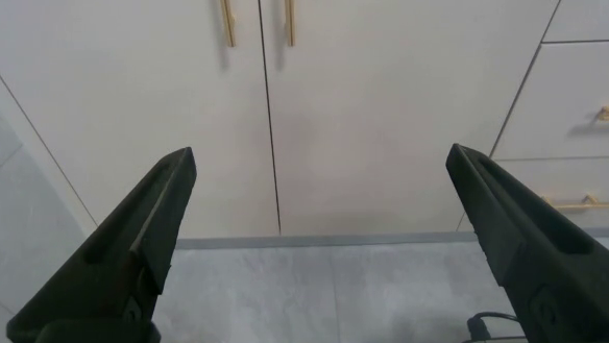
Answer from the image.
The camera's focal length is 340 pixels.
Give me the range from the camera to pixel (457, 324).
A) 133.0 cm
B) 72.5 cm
B) 72.5 cm

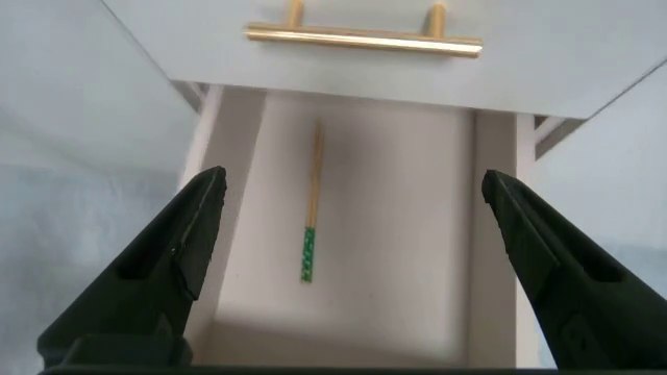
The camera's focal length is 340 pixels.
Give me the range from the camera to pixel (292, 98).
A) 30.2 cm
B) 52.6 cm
B) 52.6 cm

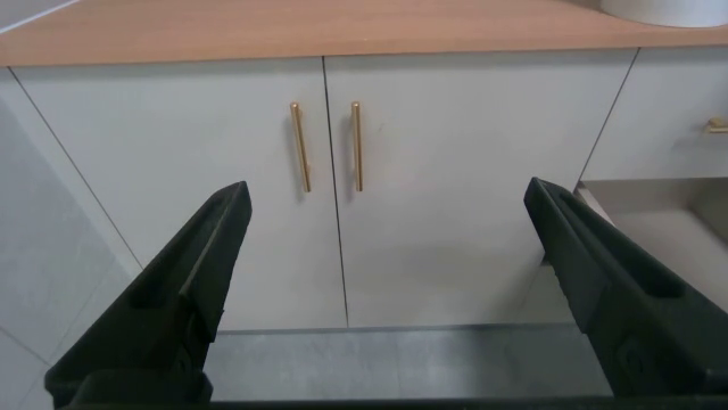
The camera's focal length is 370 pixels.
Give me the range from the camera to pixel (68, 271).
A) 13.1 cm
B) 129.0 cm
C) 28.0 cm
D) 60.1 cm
D) 60.1 cm

